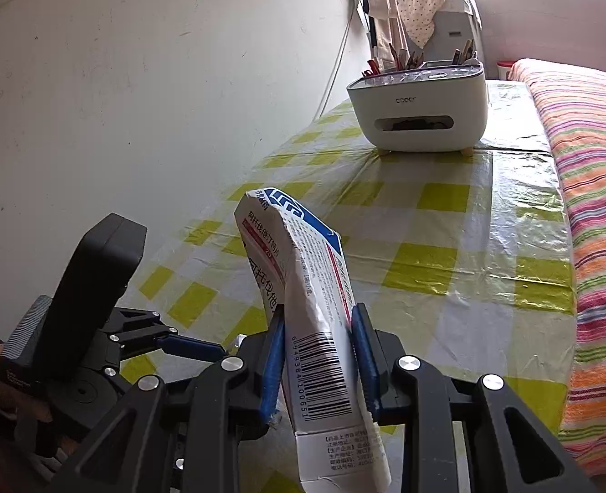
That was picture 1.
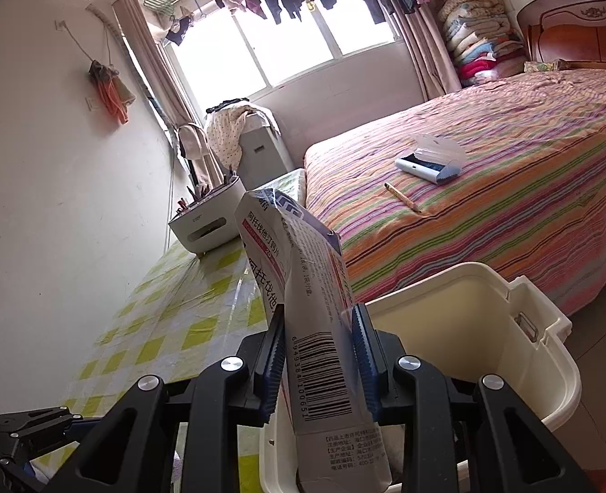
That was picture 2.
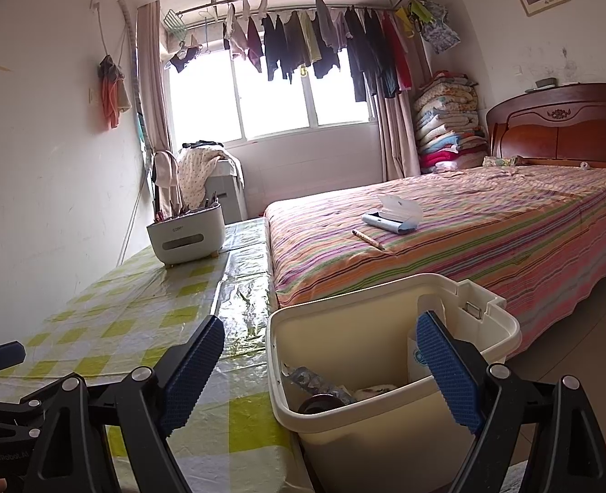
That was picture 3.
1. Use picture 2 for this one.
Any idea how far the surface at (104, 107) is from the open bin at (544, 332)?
Approx. 67.4 in.
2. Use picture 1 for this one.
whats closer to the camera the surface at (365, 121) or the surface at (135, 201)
The surface at (365, 121).
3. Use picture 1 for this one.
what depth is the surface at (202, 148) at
Approx. 27.6 in.
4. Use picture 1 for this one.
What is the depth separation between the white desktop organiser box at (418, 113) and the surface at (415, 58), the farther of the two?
Approx. 2.1 in.
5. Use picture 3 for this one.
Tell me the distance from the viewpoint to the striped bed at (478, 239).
Approx. 18.7 in.
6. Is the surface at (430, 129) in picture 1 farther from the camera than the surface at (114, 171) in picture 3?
No.
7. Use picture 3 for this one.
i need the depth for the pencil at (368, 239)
Approx. 20.5 in.
